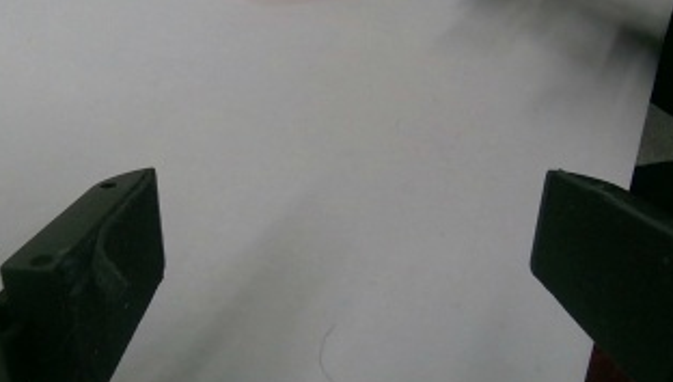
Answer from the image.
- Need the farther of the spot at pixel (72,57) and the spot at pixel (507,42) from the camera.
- The spot at pixel (507,42)
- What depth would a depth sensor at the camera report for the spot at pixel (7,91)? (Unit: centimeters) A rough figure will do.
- Approx. 17 cm
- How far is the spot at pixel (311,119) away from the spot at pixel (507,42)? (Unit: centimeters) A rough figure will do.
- Approx. 16 cm
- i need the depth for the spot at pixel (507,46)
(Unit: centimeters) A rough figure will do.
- Approx. 29 cm
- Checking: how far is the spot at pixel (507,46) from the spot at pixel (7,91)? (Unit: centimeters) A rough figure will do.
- Approx. 27 cm
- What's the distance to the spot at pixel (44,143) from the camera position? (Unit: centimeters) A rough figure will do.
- Approx. 16 cm
